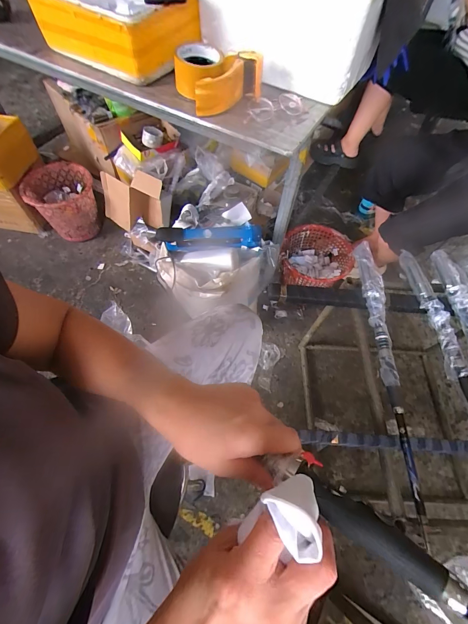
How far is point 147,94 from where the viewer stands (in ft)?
1.776

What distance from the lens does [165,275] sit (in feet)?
2.850

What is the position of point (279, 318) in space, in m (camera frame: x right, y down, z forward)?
(0.195, 0.026, 1.213)

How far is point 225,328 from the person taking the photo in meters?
0.529

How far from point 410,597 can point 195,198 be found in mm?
1487

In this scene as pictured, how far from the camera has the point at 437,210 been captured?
0.920m

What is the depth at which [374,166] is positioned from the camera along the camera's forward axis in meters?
1.360

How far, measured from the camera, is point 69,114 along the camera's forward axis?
3.913 ft

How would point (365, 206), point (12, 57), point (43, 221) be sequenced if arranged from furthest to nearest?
point (365, 206) → point (43, 221) → point (12, 57)

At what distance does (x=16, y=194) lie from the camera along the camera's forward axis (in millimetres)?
1168

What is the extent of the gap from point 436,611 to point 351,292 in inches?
21.66

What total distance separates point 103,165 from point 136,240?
0.357 m

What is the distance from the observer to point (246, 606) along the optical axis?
172 mm

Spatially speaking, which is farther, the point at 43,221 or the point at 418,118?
the point at 418,118

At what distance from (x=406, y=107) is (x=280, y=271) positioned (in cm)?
178.9

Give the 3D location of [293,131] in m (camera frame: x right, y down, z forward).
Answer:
(0.107, -0.322, 0.511)

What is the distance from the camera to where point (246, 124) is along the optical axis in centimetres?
50.9

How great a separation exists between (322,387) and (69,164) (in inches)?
55.19

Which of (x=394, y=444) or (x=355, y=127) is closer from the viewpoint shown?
(x=394, y=444)

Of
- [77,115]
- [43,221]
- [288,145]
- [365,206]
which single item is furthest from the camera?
[365,206]

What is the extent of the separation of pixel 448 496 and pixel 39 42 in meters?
1.641

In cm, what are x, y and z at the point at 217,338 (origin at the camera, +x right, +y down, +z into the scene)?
(-3.1, 4.7, 51.9)

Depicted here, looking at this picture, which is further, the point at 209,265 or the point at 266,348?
the point at 266,348
